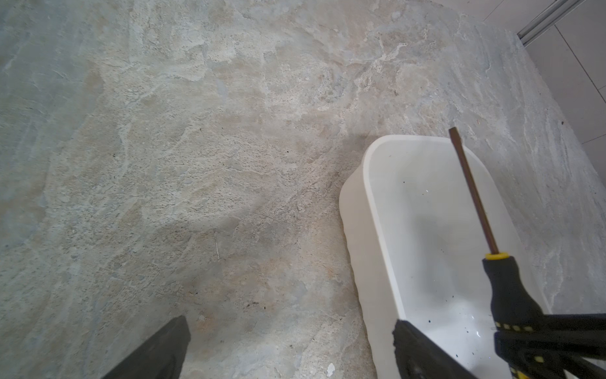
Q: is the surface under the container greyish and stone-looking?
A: yes, it's a greyish surface with a stone-like pattern.
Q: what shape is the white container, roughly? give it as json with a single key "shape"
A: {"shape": "rounded rectangle"}
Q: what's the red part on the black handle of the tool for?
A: there's no red on that handle, its accents are yellow.
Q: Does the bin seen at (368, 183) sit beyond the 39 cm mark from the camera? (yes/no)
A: no
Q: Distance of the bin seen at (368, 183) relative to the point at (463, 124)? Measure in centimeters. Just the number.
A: 29.6
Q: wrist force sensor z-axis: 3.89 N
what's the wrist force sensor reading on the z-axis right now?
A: it's reading 3.89 N on the z-axis.
